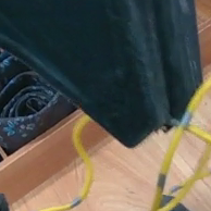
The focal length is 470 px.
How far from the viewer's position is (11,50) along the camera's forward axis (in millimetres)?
87

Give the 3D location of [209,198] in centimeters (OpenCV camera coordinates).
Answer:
(8.4, 7.5, 37.3)

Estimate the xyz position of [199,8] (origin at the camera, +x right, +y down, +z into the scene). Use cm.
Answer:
(9.8, -10.0, 49.6)

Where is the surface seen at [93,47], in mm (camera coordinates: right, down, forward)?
(-2, -10, 79)

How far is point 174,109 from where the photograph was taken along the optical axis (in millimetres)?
86

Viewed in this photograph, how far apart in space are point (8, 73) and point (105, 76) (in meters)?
0.36

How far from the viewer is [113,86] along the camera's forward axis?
82mm

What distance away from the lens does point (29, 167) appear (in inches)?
15.68

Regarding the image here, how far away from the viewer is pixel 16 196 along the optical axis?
0.41m

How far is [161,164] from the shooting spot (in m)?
0.41

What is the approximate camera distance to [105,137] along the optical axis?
433 mm

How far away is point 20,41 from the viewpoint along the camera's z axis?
86 millimetres

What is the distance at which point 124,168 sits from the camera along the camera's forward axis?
0.41 metres

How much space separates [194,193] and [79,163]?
0.351ft
